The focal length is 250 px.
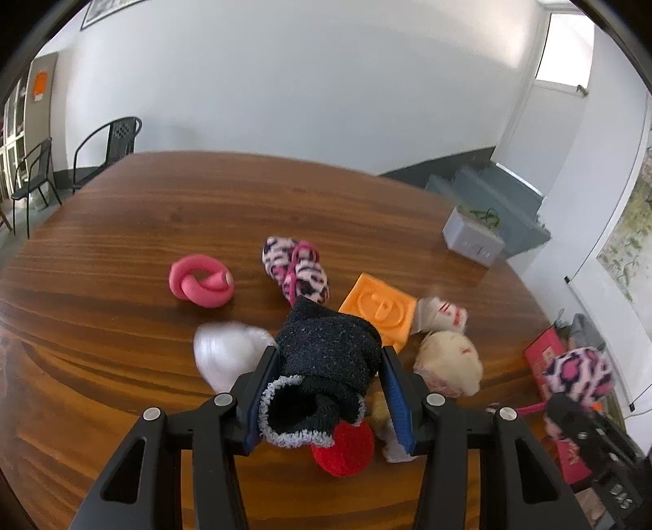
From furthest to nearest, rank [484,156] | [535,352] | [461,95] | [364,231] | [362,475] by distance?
[484,156]
[461,95]
[364,231]
[535,352]
[362,475]

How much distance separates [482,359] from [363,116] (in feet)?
5.623

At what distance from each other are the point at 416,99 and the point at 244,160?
1.515 m

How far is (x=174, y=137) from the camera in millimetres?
1377

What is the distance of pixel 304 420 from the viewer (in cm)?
8.0

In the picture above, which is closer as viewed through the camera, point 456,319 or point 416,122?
point 456,319

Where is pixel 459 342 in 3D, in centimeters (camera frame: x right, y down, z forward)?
(11.1, 4.7, 18.9)

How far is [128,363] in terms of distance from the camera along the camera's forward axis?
0.147m

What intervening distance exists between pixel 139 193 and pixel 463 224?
1.872 ft

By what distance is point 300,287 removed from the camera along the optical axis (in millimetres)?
209

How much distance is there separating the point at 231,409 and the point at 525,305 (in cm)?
49.9

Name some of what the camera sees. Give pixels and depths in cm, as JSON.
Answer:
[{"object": "red ball", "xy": [344, 448], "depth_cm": 12.3}, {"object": "orange cube", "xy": [379, 305], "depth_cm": 19.1}, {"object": "pink knotted toy", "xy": [201, 283], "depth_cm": 20.1}, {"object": "wooden table", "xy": [122, 244], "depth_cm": 23.2}]

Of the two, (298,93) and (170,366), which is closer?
(170,366)

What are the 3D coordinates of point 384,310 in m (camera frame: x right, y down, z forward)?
(0.042, 0.018, 0.188)

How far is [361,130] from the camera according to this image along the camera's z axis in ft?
4.894

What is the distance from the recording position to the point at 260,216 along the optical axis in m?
0.340

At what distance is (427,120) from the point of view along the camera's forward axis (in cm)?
140.6

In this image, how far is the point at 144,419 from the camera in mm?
56
